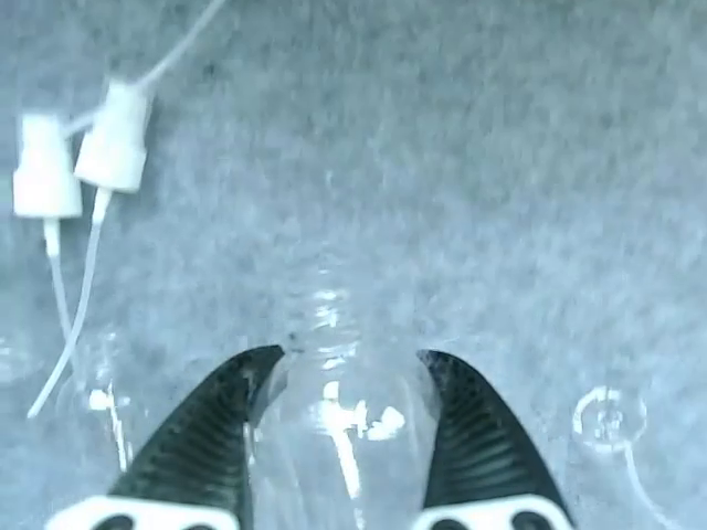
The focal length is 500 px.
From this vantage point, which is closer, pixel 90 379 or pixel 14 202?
pixel 14 202

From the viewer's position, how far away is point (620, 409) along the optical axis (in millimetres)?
239

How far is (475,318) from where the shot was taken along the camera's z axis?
0.747 feet

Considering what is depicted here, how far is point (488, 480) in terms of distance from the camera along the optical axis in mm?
85

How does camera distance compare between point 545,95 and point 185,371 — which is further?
point 185,371

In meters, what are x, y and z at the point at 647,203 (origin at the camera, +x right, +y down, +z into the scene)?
(0.122, -0.027, 0.217)

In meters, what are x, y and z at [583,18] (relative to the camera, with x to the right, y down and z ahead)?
(0.086, -0.098, 0.199)

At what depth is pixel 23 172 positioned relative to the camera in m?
0.197

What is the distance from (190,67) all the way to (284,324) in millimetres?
114

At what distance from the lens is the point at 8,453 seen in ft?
0.786

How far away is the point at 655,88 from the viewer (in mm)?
205

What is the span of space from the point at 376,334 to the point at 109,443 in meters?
0.138

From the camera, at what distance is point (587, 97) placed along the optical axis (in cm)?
20.6

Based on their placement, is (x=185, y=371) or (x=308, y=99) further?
(x=185, y=371)

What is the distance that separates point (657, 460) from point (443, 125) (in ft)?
0.640

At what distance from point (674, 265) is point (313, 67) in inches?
7.07

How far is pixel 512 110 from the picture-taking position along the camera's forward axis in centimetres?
20.7

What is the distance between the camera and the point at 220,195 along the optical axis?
21.3cm

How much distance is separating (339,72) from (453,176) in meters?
0.064

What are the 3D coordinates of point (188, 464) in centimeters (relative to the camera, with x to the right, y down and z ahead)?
(-3.0, 3.4, 8.5)
